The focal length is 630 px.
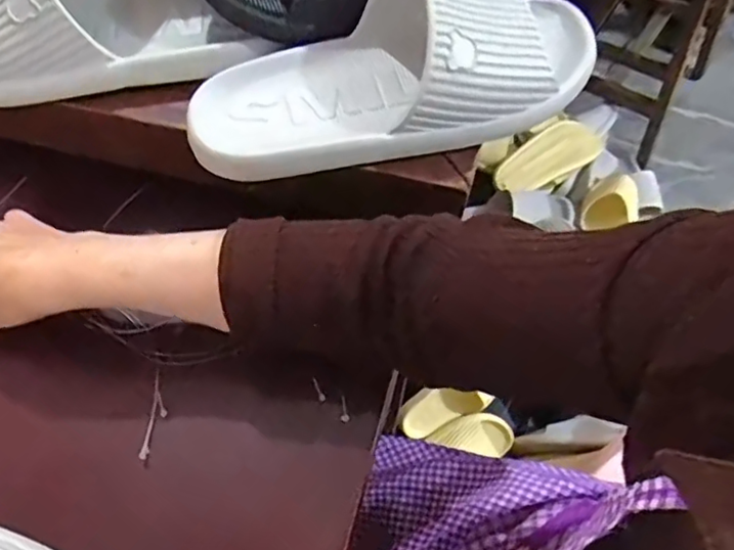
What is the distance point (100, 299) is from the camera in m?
0.37

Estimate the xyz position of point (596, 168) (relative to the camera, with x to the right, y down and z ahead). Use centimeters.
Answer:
(45.8, -21.3, 132.2)

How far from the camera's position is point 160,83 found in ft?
1.44

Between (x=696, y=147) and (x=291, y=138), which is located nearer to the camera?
(x=291, y=138)

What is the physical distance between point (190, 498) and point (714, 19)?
158.6 centimetres

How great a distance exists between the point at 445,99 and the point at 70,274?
250mm

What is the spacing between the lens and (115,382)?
423 mm

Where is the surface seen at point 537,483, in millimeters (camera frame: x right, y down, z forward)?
(139, 171, 518)

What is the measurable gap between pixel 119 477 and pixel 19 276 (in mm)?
145

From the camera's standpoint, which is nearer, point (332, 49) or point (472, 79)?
point (472, 79)

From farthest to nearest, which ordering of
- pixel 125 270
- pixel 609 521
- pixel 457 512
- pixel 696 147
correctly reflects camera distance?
pixel 696 147
pixel 457 512
pixel 125 270
pixel 609 521

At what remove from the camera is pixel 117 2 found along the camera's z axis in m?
0.46

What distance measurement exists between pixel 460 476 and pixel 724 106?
56.59 inches

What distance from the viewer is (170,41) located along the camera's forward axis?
453mm

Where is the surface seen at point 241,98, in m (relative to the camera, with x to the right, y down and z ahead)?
(-0.083, -0.115, 0.414)

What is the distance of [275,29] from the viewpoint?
0.43 m

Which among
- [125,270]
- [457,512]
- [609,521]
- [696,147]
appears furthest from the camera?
[696,147]

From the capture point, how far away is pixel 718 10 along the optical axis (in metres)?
1.48

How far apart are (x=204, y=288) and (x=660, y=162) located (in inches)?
56.32

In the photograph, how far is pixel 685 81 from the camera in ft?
5.59

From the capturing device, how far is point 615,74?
1.40 m

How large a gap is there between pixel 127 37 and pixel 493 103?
267 millimetres

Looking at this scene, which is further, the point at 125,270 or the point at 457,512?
the point at 457,512
